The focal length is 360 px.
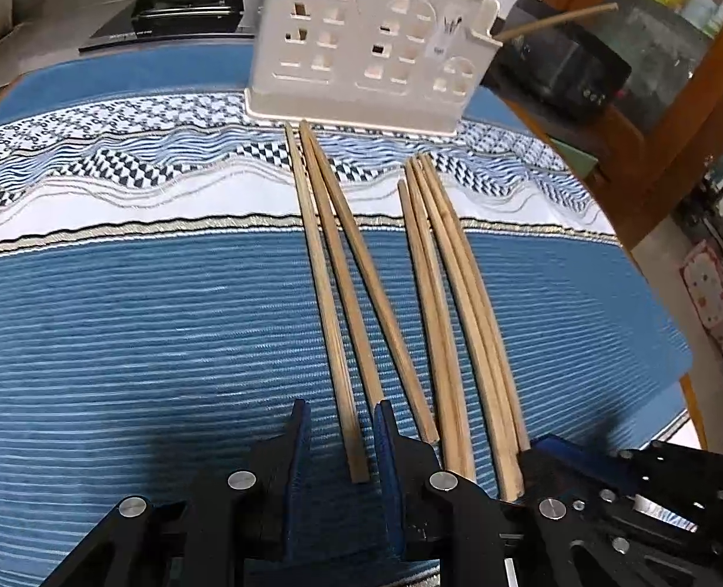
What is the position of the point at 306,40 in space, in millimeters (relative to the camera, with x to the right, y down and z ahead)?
(-34, -174, 202)

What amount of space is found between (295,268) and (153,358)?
0.266 ft

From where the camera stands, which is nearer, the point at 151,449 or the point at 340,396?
the point at 151,449

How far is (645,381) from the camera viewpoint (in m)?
0.222

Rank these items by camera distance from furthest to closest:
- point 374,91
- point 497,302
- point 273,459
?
point 374,91
point 497,302
point 273,459

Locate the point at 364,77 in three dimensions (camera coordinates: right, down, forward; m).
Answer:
(0.004, -0.162, 0.237)

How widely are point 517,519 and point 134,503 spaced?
3.45 inches

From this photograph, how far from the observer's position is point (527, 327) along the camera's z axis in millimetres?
205

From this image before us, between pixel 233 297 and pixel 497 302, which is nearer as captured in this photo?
pixel 233 297

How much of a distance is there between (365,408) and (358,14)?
0.787 ft

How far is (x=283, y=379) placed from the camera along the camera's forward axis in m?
0.145

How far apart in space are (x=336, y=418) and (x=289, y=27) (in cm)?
23.7

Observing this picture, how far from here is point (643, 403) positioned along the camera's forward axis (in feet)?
0.685

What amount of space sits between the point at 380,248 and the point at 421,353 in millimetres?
65

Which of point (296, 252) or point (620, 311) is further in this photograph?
point (620, 311)

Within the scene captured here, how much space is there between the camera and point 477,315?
190 millimetres

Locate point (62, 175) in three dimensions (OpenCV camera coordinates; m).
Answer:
(-0.190, -0.081, 0.165)

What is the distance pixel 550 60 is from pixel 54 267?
2.892 feet

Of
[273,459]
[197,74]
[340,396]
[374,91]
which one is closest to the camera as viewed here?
[273,459]

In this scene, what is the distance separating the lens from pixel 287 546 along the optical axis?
63 mm

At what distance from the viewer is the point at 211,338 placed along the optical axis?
0.145 metres

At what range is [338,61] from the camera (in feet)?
0.724

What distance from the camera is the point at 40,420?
98 millimetres
